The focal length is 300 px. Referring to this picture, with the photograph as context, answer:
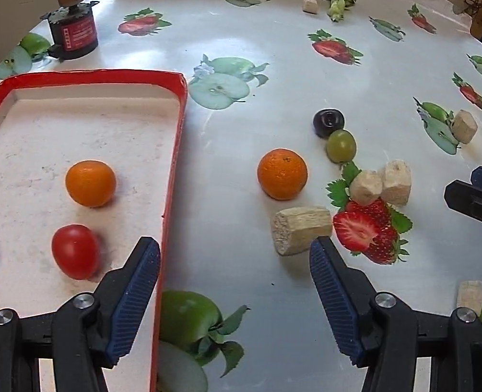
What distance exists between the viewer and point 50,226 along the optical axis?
0.590ft

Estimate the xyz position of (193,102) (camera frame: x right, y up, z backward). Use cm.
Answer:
(-4.5, 8.7, -26.4)

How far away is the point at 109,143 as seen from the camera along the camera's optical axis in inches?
8.80

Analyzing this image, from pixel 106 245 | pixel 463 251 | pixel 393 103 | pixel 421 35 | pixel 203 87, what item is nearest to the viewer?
pixel 106 245

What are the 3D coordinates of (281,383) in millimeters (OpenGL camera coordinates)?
(25, -113, -150)

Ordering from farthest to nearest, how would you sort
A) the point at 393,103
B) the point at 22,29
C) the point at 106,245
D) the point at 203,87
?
the point at 22,29 > the point at 393,103 > the point at 203,87 > the point at 106,245

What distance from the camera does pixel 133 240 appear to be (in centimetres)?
18.6

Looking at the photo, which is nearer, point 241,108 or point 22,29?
point 241,108

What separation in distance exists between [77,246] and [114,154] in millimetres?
92

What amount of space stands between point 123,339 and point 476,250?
289mm

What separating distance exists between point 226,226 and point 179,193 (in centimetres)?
4.2

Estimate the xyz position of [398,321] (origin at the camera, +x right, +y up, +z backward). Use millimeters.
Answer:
(43, -36, -69)

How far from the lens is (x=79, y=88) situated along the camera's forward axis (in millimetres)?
241

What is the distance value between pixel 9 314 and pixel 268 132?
0.231 meters

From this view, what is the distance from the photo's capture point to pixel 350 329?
74 millimetres

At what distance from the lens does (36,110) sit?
0.234 m

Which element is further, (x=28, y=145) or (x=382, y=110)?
(x=382, y=110)

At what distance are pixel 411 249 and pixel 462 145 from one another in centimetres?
18.7

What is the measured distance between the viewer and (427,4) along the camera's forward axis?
483mm

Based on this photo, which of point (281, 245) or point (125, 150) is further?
point (125, 150)

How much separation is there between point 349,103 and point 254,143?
126 mm

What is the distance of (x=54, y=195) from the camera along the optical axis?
0.192 metres

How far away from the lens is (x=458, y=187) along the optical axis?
14.6 cm
